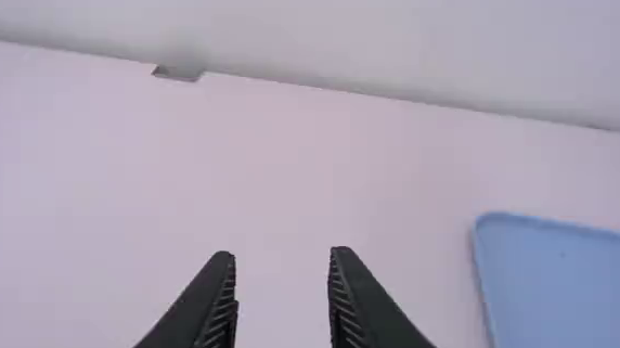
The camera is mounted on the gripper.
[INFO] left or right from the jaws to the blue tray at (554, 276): Right.
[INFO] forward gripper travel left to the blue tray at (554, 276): 20 cm.
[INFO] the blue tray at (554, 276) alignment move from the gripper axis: 24 cm to the right / 21 cm down.
